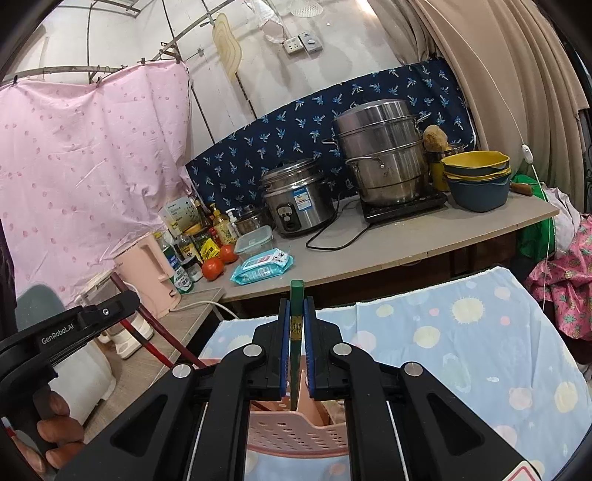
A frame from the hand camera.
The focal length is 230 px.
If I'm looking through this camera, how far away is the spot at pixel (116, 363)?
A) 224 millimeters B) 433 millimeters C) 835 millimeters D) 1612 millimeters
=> B)
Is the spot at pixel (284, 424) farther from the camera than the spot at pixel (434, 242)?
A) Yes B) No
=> B)
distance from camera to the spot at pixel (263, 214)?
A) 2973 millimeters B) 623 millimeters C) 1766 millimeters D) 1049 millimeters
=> D)
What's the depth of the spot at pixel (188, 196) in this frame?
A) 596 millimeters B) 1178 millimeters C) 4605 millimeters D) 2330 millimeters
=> B)
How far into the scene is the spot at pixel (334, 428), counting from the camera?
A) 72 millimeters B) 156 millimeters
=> B)
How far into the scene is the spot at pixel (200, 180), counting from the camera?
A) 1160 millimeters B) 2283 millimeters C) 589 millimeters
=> A)
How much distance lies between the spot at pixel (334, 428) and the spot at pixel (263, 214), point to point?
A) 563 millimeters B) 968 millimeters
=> B)
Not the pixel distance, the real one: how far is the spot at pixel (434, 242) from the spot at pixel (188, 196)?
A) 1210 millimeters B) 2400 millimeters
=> A)
